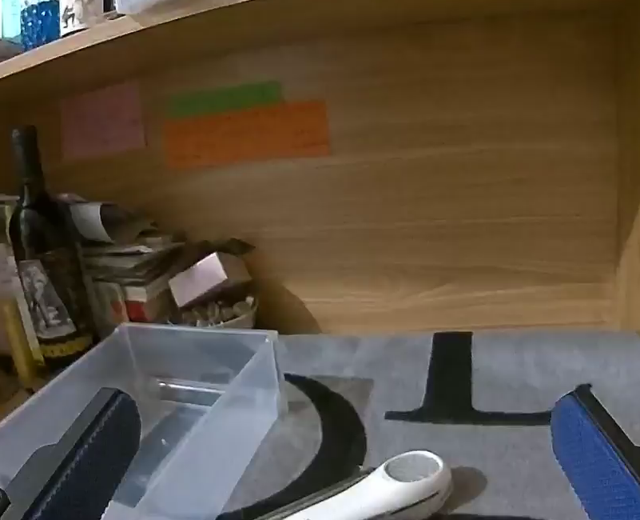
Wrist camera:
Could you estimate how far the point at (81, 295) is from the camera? 0.487 metres
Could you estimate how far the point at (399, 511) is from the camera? 0.267 metres
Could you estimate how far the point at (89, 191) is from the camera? 0.631 metres
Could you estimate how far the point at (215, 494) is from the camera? 0.296 metres
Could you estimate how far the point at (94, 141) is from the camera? 0.605 metres
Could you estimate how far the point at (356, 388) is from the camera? 0.441 metres
